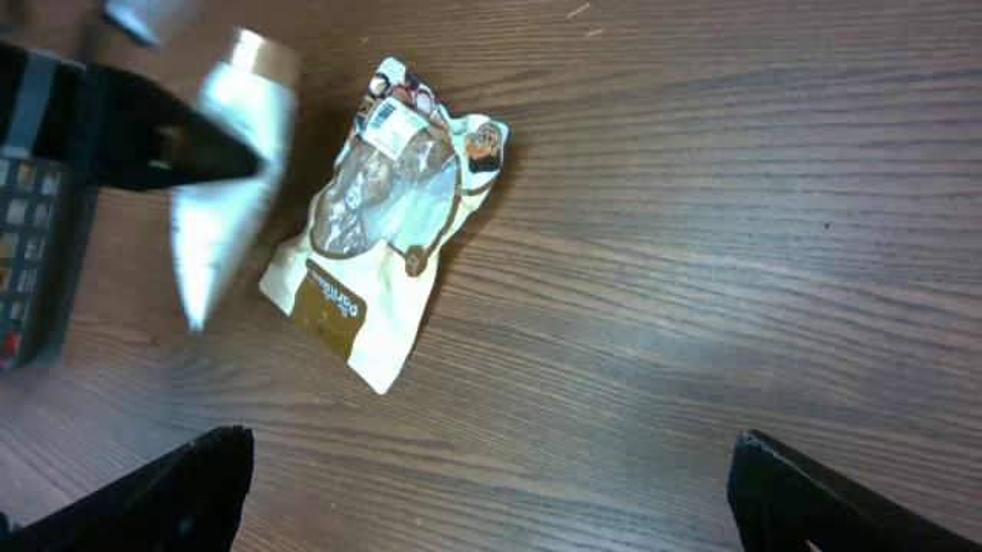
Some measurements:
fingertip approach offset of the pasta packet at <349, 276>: 11.4 inches.
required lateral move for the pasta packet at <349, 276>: Left.
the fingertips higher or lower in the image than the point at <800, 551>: Higher.
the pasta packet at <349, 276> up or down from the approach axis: Down.
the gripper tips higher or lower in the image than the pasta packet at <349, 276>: Lower.
